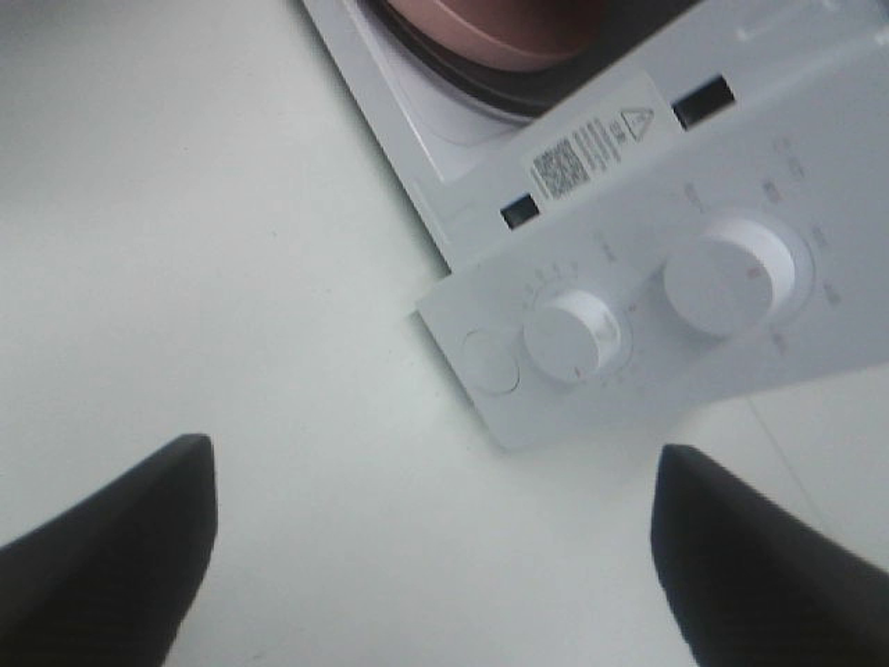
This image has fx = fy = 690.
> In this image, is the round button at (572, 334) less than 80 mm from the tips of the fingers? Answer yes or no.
no
